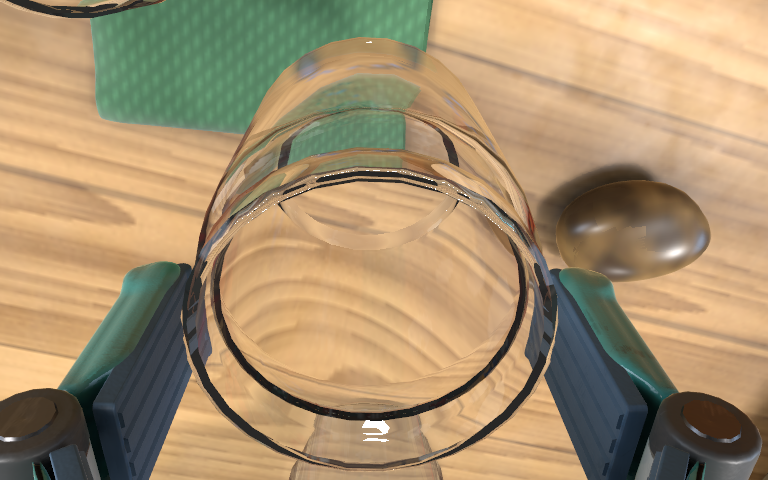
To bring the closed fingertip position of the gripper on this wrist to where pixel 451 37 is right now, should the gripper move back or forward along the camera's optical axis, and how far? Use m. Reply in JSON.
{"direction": "forward", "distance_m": 0.144}

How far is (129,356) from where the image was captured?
0.105m

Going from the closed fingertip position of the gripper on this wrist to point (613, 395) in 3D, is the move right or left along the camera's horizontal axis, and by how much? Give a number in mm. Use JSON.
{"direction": "right", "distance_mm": 42}

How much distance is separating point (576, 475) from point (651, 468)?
36.9 cm

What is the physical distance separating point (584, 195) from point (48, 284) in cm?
29.2

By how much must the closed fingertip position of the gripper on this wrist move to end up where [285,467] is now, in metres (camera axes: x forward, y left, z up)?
(0.276, 0.064, -0.134)

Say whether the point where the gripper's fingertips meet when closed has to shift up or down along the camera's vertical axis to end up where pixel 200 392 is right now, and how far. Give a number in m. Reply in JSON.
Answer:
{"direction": "down", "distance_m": 0.075}

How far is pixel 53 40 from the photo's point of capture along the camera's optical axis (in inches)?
10.79

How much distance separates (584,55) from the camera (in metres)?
0.285

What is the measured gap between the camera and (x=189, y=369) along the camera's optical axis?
13.2 cm

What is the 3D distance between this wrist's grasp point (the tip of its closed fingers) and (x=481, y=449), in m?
0.307

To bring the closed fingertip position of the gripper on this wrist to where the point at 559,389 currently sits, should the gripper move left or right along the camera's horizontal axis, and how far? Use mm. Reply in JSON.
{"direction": "right", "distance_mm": 40}

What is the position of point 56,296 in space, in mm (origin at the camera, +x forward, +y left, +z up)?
(340, 182, -31)

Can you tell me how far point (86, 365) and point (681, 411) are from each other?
0.098 m

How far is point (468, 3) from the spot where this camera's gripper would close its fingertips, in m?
0.190

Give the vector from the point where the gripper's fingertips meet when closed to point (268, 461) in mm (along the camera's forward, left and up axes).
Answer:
(273, 74, -129)

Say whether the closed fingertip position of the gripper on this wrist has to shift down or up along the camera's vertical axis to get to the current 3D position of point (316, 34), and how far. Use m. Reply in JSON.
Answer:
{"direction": "up", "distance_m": 0.111}

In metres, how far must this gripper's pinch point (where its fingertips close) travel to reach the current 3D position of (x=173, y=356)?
0.042

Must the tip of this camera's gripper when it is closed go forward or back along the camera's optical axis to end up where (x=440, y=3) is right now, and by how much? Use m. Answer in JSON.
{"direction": "forward", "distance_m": 0.137}

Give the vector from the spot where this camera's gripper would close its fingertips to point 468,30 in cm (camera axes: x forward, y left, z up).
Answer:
(14.3, -4.1, 11.5)
